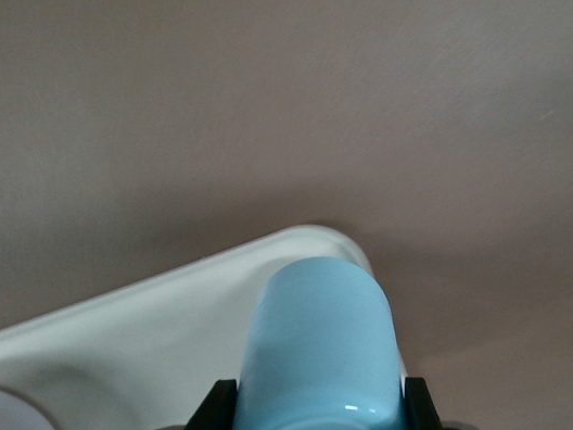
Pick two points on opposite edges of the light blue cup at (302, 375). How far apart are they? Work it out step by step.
Actual span ≈ 5.4 cm
Edge pixels: (241, 375), (399, 375)
Span in the image = 399 − 241 = 158 px
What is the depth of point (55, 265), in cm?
21.8
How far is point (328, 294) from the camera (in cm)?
16.3
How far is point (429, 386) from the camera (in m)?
0.254
